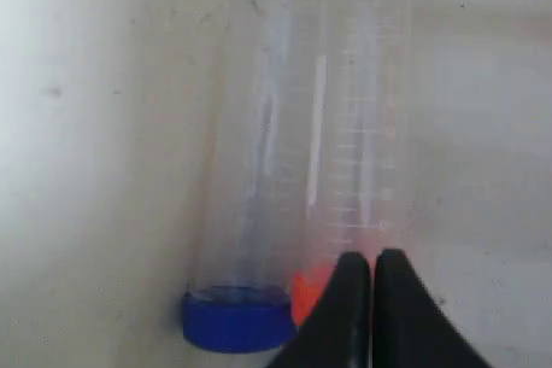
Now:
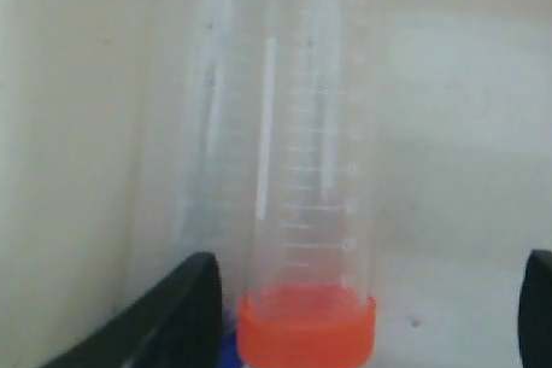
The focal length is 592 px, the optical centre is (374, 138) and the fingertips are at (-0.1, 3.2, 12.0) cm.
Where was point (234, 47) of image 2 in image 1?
[289, 66]
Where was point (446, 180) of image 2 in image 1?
[467, 176]
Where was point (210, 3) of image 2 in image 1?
[270, 30]
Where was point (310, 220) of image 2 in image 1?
[352, 206]
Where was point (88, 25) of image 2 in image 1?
[178, 47]
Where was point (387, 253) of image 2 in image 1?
[418, 239]
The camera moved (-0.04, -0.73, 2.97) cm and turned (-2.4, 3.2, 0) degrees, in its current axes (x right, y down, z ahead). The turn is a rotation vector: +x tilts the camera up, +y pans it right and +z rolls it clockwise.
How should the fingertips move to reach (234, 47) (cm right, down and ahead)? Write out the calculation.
Same point in image 1: (289, 66)
Lens distortion: small
With the camera's turn undone = (289, 66) rotated by (2.4, -3.2, 0) degrees = (254, 40)
Shift in x = 254 - 234 = 20 px
Pixels from centre = 254 - 374 = -120 px
Depth = (focal length · move right - pixels from centre · move ahead) / shift = (592 · (-0.04) - (-120) · 2.97) / 20 = (-23.68 - (-356.4)) / 20 = 332.72 / 20 = 16.6 cm
Right of the camera = (x - centre x) · depth / focal length = (234 - 374) · 16.6 / 592 = -3.9 cm
Down from the camera = (y - centre y) · depth / focal length = (47 - 138) · 16.6 / 592 = -2.6 cm
Offset = (right, down, depth) - fingertips = (-3.9, -2.6, 16.6) - (-0.1, 3.2, 12.0) = (-3.8, -5.8, 4.6) cm
Between the fingers? no
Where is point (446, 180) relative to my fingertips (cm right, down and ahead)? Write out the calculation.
Same point in image 1: (467, 176)
Lens distortion: small
With the camera's turn undone = (467, 176) rotated by (2.4, -3.2, 0) degrees = (433, 151)
Shift in y = 151 - 180 = -29 px
Pixels from centre = 151 - 138 = 13 px
Depth = (focal length · move down - pixels from centre · move ahead) / shift = (592 · (-0.73) - 13 · 2.97) / (-29) = (-432.16 - 38.61) / (-29) = -470.77 / (-29) = 16.2 cm
Right of the camera = (x - centre x) · depth / focal length = (446 - 374) · 16.2 / 592 = 2.0 cm
Down from the camera = (y - centre y) · depth / focal length = (180 - 138) · 16.2 / 592 = 1.1 cm
Offset = (right, down, depth) - fingertips = (2.0, 1.1, 16.2) - (-0.1, 3.2, 12.0) = (2.1, -2.1, 4.2) cm
Between the fingers? no
